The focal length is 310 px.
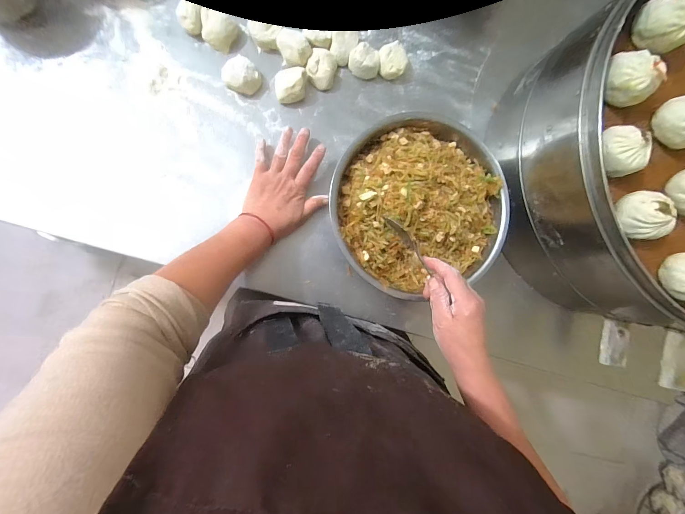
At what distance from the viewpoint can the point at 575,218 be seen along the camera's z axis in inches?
15.23

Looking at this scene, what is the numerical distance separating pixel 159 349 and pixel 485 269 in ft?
1.35

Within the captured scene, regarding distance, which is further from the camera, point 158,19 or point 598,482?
point 598,482

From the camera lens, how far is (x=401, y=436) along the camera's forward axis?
0.591 ft

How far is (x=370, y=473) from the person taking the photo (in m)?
0.15

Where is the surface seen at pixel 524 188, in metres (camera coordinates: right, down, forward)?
(0.263, -0.099, 0.450)

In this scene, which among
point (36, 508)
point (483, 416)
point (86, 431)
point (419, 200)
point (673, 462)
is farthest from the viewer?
point (673, 462)

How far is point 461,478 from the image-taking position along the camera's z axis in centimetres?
17.4

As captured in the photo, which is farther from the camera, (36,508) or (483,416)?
(483,416)

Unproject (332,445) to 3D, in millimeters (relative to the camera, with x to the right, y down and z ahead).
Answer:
(-5, 95, 157)

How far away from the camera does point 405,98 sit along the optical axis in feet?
1.70

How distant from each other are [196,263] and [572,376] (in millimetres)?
1282

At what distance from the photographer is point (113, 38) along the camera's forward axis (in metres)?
0.45

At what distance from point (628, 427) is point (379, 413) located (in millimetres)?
2031

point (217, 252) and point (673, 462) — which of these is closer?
point (217, 252)

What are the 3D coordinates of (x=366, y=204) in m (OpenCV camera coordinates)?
(0.033, -0.071, 0.421)

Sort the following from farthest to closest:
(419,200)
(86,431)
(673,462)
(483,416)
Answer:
1. (673,462)
2. (419,200)
3. (483,416)
4. (86,431)

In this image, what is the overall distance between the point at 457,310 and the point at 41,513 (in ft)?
1.14

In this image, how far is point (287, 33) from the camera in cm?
46.9

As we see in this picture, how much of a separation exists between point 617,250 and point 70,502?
1.664ft

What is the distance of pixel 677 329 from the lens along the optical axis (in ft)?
1.37

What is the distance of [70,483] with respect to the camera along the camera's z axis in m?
0.14

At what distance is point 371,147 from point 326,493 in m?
0.42
